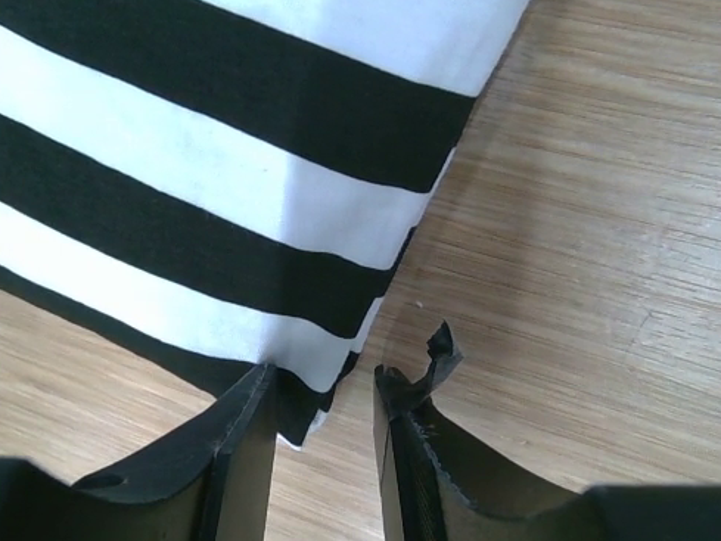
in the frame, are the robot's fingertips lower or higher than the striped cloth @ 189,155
lower
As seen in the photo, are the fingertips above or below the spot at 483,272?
below
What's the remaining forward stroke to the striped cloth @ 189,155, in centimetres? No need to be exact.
~2 centimetres
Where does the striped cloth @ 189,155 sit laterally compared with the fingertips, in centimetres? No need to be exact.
3 centimetres left
